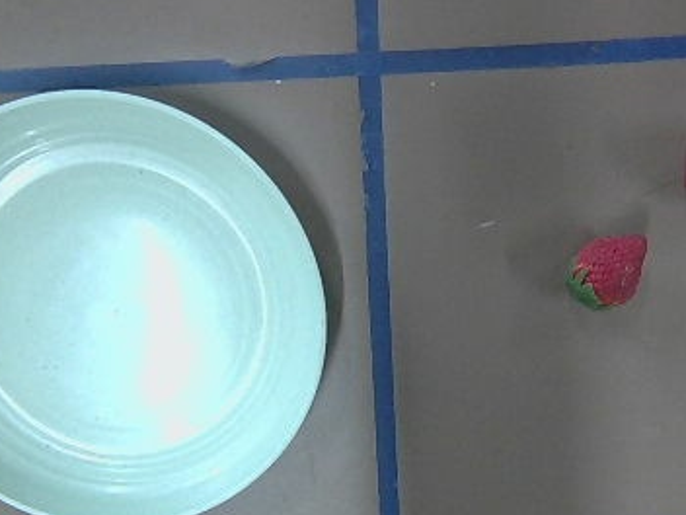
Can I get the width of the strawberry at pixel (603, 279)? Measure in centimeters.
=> about 3.1 cm
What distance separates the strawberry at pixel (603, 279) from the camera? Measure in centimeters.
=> about 40.4 cm
